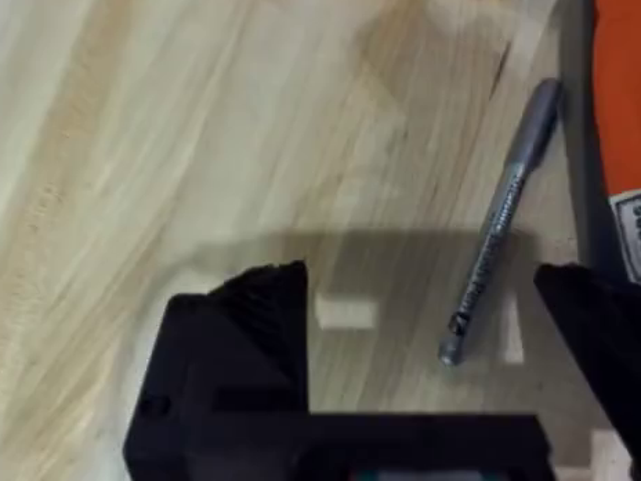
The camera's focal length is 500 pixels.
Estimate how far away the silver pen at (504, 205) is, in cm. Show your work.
Real size ~ 14.5 cm
Edge pixels: (443, 363), (555, 77)
Size in the image = sqrt((555 - 443)**2 + (363 - 77)**2) = 307 px
Distance = focal length * real size / size in the image = 500 * 14.5 / 307 = 23.6 cm
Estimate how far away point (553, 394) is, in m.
0.226
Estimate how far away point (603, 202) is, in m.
0.232
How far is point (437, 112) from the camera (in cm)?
25.2
